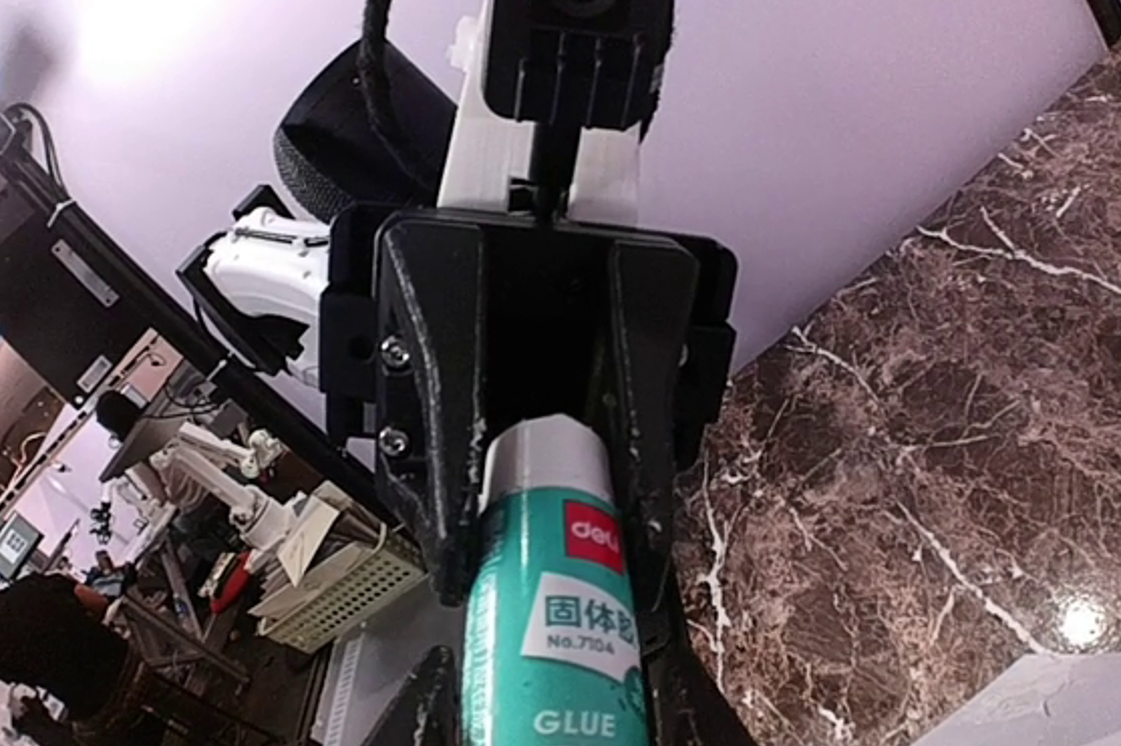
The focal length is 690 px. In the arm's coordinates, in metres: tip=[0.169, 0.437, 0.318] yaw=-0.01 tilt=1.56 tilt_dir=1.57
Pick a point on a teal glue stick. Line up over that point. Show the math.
Teal glue stick: pixel (554, 688)
Spot straight below the gripper: (557, 672)
Error right in the picture ≈ 0.013 m
Error up in the picture ≈ -0.016 m
Picture right, in the arm's axes = (cos(yaw), sin(yaw)) = (cos(-0.01), sin(-0.01)) = (1.000, -0.010)
Picture up, in the arm's axes = (-sin(yaw), cos(yaw)) = (0.010, 1.000)
Move = error right · picture right + error up · picture up = 0.013 · (1.000, -0.010) + (-0.016) · (0.010, 1.000) = (0.013, -0.016) m
Goal = tip + move = (0.169, 0.437) + (0.013, -0.016) = (0.182, 0.421) m
Distance to move = √(0.013² + (-0.016)²) = 0.021 m
Already lined up (within 0.02 m)? 0.021 ≥ 0.02, so no
